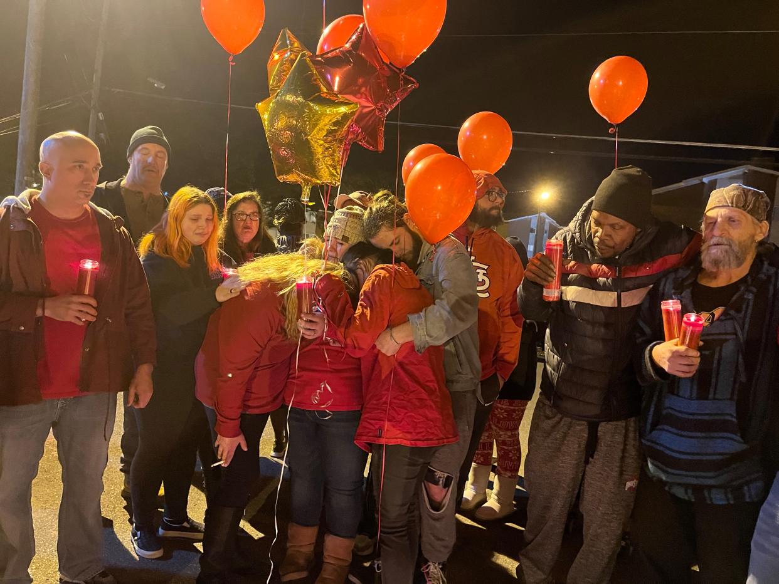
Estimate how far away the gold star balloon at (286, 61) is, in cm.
255.3
